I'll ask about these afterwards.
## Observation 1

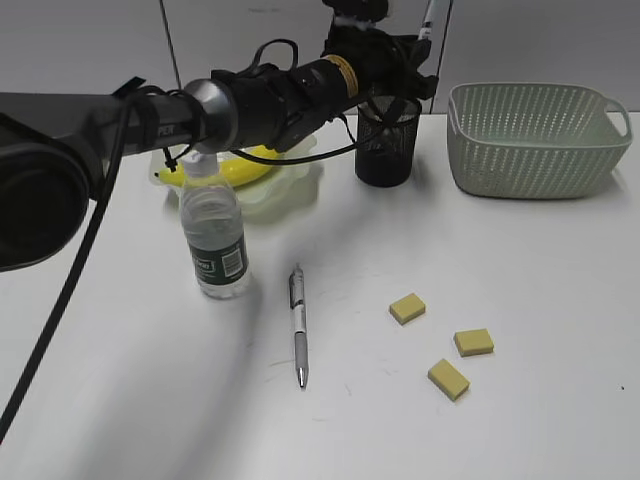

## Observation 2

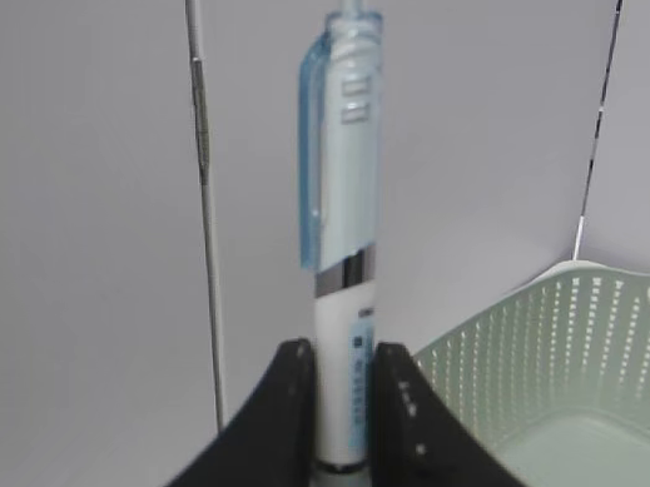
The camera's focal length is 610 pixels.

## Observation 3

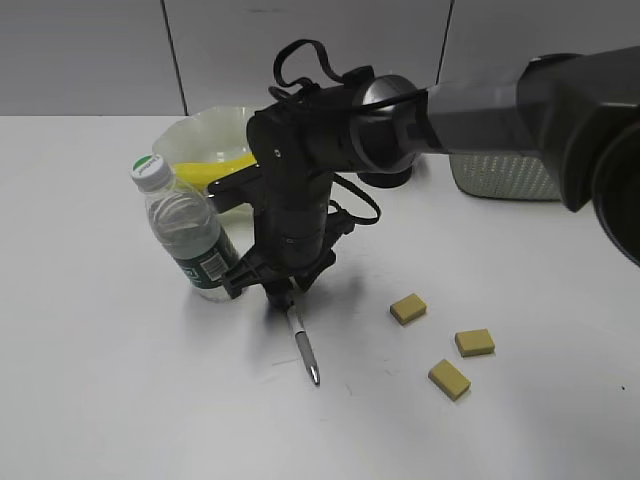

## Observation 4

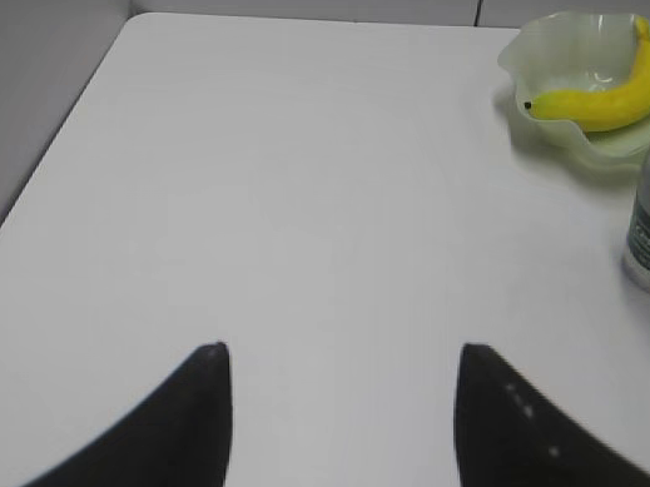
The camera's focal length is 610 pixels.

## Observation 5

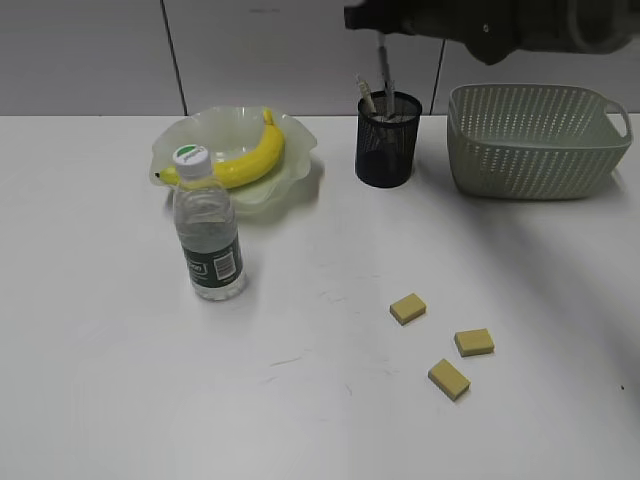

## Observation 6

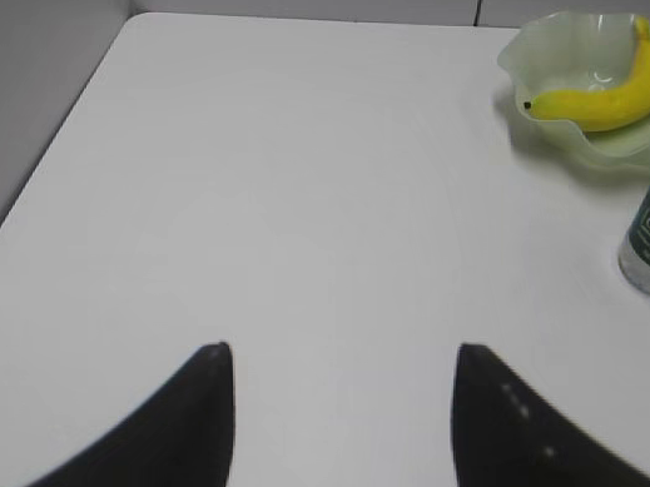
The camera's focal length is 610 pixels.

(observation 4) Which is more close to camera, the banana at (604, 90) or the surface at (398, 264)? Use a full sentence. Measured from the camera, the closer of the banana at (604, 90) and the surface at (398, 264) is the surface at (398, 264).
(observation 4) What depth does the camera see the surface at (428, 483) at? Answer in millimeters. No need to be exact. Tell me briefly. The camera depth at the surface at (428, 483) is 353 millimetres.
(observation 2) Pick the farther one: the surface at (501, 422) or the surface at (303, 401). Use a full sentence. From the camera's viewpoint, the farther of the surface at (501, 422) and the surface at (303, 401) is the surface at (501, 422).
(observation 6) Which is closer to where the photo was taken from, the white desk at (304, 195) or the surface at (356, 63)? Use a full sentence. Comparing the white desk at (304, 195) and the surface at (356, 63), the smaller distance from the camera belongs to the white desk at (304, 195).
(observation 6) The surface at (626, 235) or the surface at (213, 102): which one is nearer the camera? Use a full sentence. Of the surface at (626, 235) and the surface at (213, 102), the lower depth value goes to the surface at (626, 235).
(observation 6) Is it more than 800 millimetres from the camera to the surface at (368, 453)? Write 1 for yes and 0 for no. 0
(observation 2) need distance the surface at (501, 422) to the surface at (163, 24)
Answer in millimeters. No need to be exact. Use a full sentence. The surface at (501, 422) and the surface at (163, 24) sit about 267 millimetres from each other.
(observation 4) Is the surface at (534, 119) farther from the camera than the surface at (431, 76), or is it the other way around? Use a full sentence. Ranking the surface at (534, 119) and the surface at (431, 76) by depth, the farther comes out as the surface at (431, 76).
